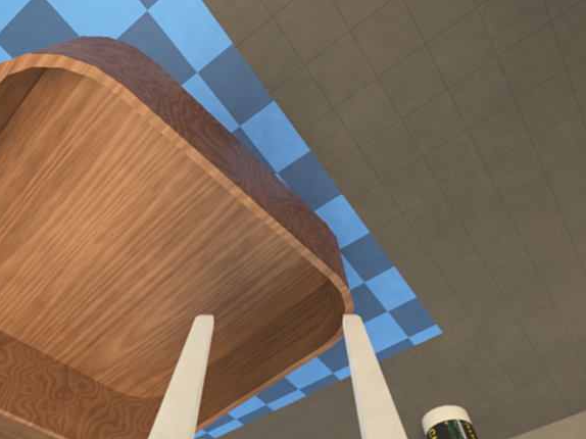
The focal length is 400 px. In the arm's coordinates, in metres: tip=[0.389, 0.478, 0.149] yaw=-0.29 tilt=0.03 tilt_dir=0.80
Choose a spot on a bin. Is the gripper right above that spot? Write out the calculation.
Bin: at (125, 250)
Spot straight below the gripper: (275, 148)
Offset right in the picture: about -0.112 m
Offset up in the picture: about -0.079 m
Picture right, in the arm's axes = (cos(yaw), sin(yaw)) = (cos(-0.29), sin(-0.29)) = (0.958, -0.286)
Picture up, in the arm's axes = (-sin(yaw), cos(yaw)) = (0.286, 0.958)
Move = offset right * picture right + offset up * picture up = -0.112 * (0.958, -0.286) + (-0.079) * (0.286, 0.958) = (-0.130, -0.044) m
New position = tip + move = (0.389, 0.478) + (-0.130, -0.044) = (0.259, 0.434) m
Length of the move = sqrt((-0.130)^2 + (-0.044)^2) = 0.137 m
Lined up (within 0.02 m)? 0.137 >= 0.02, so no
